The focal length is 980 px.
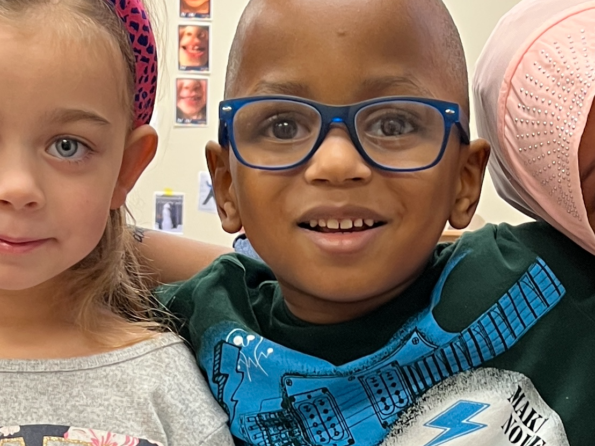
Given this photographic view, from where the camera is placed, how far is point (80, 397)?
36.4 inches

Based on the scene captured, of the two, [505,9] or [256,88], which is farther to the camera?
[505,9]

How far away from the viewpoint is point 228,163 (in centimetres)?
99

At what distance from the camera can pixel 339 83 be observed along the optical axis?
0.90 meters

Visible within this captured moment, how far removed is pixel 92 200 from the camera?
0.90 meters

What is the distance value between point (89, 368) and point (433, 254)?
13.8 inches

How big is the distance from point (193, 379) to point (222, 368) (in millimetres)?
30

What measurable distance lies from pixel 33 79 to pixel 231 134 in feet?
0.59

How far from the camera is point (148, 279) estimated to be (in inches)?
45.8

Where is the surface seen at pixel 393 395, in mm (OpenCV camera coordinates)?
(89, 159, 900)

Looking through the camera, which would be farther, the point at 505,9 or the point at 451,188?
the point at 505,9

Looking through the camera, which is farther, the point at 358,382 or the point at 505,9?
the point at 505,9

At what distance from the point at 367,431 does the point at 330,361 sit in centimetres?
7

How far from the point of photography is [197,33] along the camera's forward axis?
3.97m

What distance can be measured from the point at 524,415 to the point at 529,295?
0.38 feet

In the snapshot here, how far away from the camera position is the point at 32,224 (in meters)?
0.88

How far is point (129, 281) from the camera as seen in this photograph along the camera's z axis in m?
1.08

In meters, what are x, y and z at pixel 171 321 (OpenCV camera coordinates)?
(-0.13, 0.10, 1.05)

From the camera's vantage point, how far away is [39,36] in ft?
2.90

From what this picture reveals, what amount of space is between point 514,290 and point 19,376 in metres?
0.46

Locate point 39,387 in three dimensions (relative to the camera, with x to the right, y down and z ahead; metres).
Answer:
(-0.23, 0.15, 0.93)
